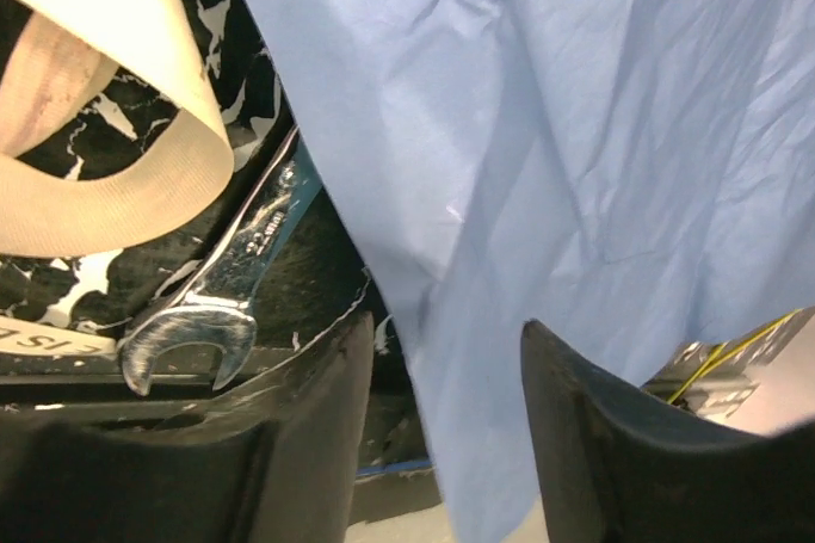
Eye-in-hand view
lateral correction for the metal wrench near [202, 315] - left 8 cm
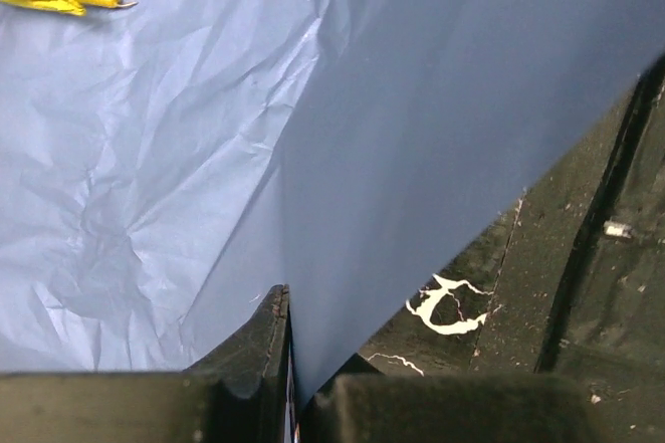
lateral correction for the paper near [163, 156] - left 6 cm
